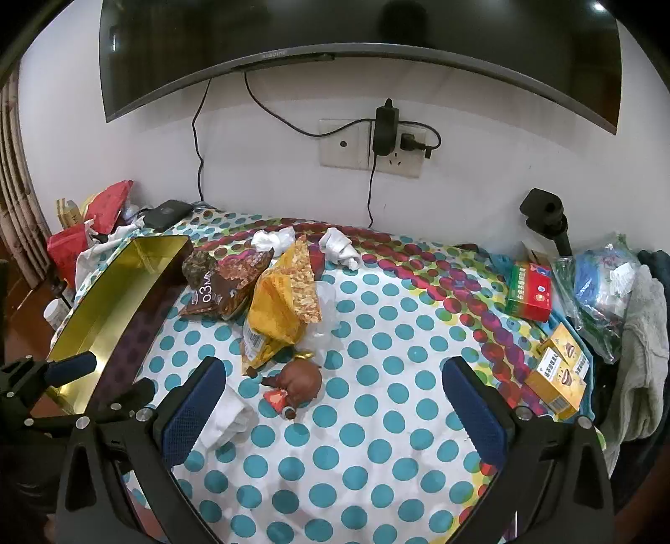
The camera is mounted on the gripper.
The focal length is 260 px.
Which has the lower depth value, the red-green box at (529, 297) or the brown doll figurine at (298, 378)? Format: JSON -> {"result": "brown doll figurine"}
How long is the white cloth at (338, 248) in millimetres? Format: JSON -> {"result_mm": 71}
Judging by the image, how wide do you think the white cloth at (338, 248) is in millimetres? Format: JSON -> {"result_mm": 42}
